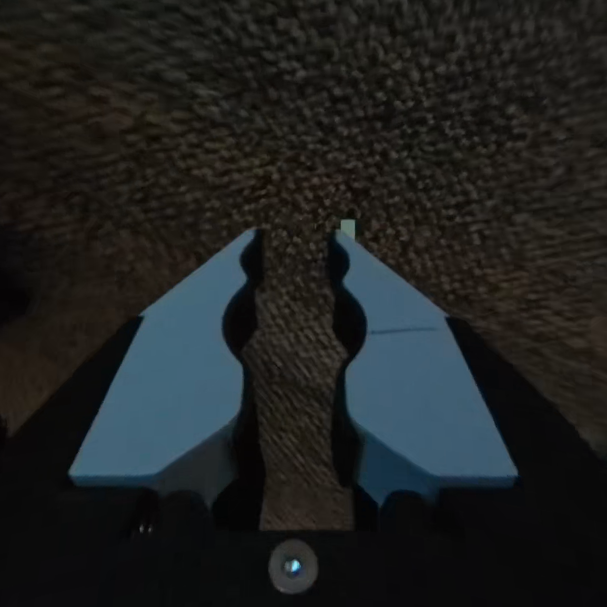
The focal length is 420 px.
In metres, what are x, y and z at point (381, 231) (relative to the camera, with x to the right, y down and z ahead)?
(0.045, -0.044, 0.247)

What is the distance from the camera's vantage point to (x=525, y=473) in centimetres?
6.7

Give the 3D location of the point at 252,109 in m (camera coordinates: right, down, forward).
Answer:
(-0.027, -0.103, 0.212)

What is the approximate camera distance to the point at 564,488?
65mm

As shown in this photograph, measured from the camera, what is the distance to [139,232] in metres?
0.25

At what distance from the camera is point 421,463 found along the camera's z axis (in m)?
0.07

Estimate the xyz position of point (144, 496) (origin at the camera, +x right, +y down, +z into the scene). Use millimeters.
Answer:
(-24, 28, 64)

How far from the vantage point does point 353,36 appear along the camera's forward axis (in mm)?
195

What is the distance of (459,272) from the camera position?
26.1 centimetres

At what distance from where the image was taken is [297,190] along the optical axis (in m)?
0.23

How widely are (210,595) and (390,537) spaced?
22 millimetres

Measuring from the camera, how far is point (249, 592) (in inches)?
2.00

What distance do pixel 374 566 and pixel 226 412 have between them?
3.3 centimetres

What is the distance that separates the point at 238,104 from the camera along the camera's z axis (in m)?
0.21
